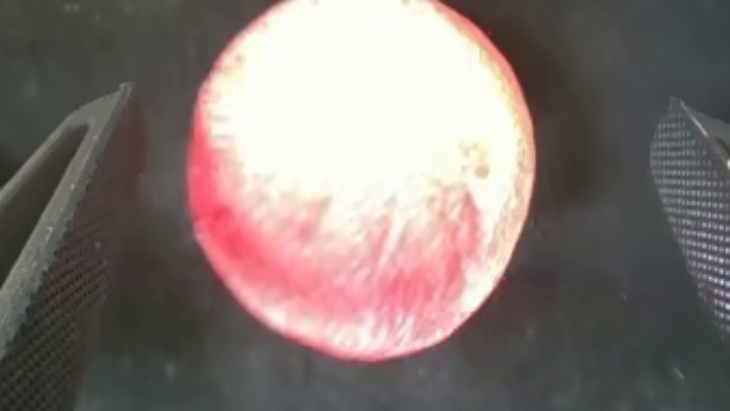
width of the pale round fruit in scene ... 2.4in
depth reading for the pale round fruit ... 4.6in
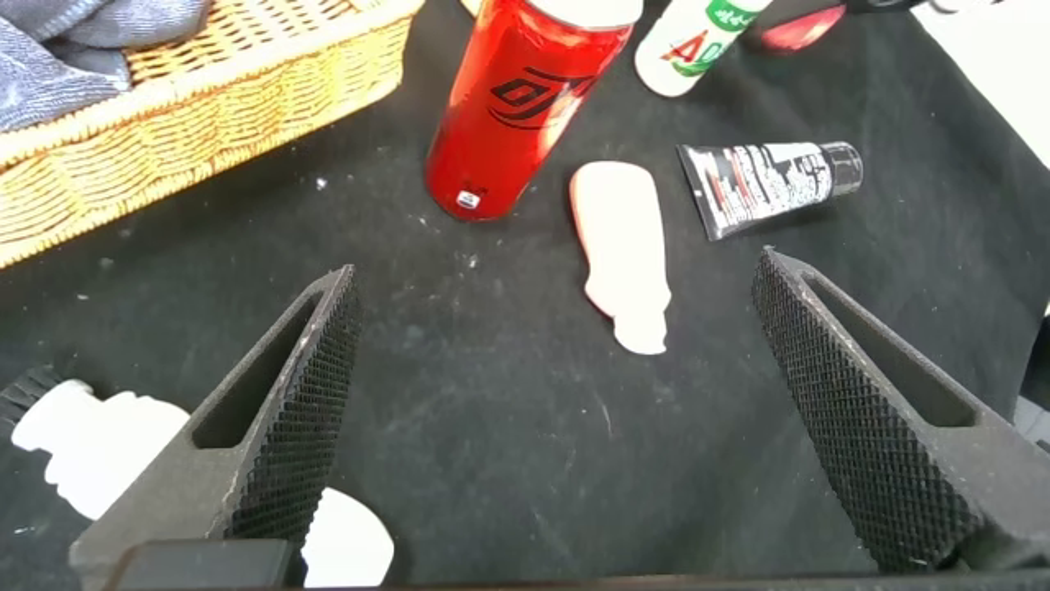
depth reading for the dark printed tube ... 14.7in
